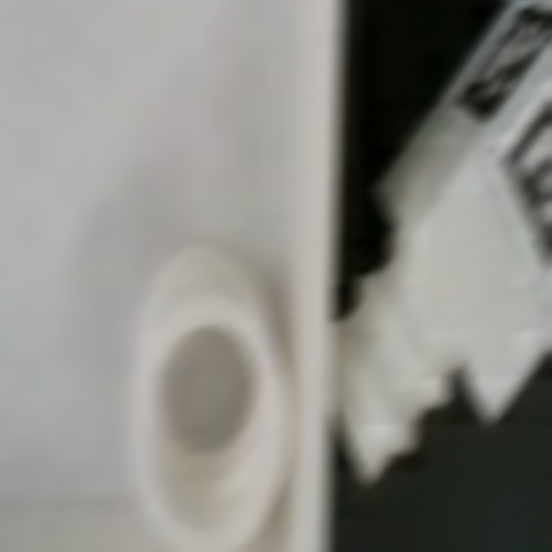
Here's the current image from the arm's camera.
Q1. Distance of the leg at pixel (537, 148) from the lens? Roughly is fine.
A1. 0.19 m

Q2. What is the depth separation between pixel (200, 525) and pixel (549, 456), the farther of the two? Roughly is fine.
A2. 0.04 m

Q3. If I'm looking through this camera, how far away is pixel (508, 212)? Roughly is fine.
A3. 0.19 m

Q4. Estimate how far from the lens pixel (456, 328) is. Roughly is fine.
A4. 0.20 m

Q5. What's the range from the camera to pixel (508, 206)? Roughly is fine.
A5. 0.19 m

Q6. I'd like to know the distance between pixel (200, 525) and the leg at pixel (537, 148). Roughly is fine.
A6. 0.08 m

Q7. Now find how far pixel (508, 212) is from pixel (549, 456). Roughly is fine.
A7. 0.06 m

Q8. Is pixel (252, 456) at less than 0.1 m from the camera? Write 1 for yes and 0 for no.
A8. 0

